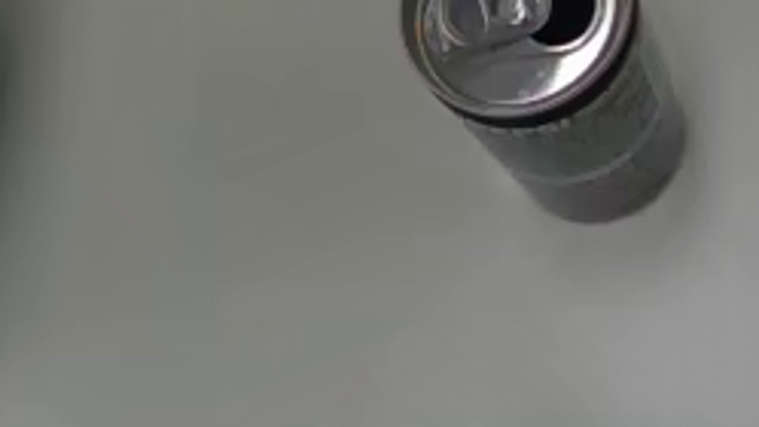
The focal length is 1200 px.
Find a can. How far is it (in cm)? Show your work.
Position in the image: (538, 59)
Edges: (459, 117), (639, 8)
Apparent span = √((639 − 459)² + (117 − 8)²) = 210 px
True span ≈ 4.5 cm
Depth = focal length × true span ÷ apparent span = 1200 × 4.5 ÷ 210 = 25.7 cm
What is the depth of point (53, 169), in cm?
39.5
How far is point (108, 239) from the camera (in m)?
0.383
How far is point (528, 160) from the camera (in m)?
0.286
